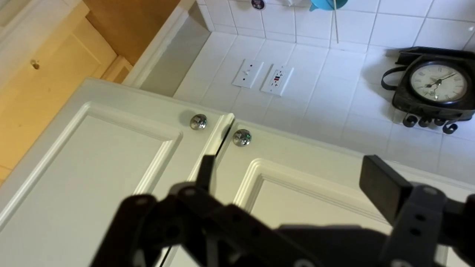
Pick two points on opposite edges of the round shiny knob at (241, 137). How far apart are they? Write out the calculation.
Actual size ≈ 3.0 cm
Endpoints: (232, 137), (251, 137)
Size in the image = 251 - 232 = 19 px
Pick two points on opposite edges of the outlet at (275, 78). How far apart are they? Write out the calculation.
Actual size ≈ 6.6 cm
Endpoints: (268, 75), (286, 84)
Size in the image = √((286 - 268)² + (84 - 75)²) = 20 px
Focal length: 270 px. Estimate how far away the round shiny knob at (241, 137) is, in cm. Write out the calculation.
Distance from the camera = focal length · actual size / size in the image = 270 · 3.0 / 19 = 42.6 cm
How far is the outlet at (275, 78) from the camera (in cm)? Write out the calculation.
Distance from the camera = focal length · actual size / size in the image = 270 · 6.6 / 20 = 89.1 cm
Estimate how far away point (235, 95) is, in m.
0.856
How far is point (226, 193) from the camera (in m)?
0.388
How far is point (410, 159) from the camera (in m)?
0.672
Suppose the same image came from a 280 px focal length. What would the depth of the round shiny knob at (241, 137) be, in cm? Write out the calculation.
Distance from the camera = focal length · actual size / size in the image = 280 · 3.0 / 19 = 44.2 cm
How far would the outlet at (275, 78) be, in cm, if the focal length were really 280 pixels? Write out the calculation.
Distance from the camera = focal length · actual size / size in the image = 280 · 6.6 / 20 = 92.4 cm
